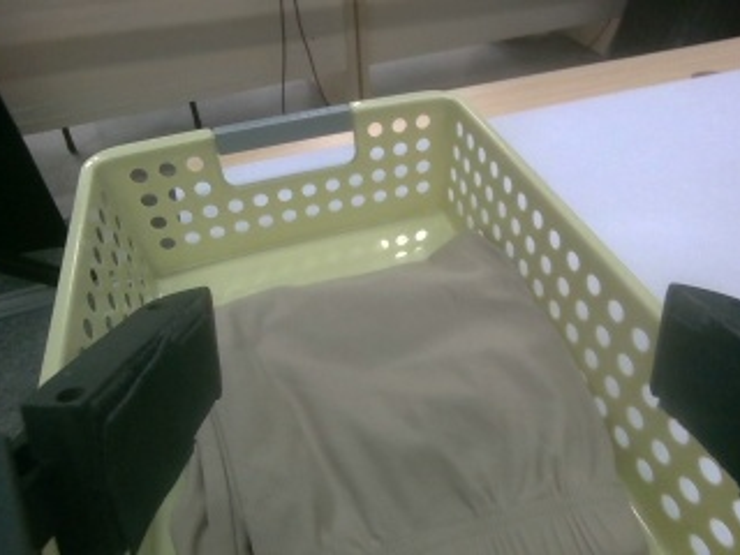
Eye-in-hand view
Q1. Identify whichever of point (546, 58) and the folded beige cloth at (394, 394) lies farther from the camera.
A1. point (546, 58)

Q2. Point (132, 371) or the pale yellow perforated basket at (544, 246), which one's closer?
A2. point (132, 371)

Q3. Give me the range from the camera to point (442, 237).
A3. 33.1 centimeters

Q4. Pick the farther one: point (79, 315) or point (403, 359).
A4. point (403, 359)

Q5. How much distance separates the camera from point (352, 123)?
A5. 29.4 centimeters

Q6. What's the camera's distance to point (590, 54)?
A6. 203.5 centimeters

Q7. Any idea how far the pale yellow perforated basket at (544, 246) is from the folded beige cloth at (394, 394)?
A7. 9.8 centimeters

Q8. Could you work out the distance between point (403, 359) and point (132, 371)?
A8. 16.8 centimeters

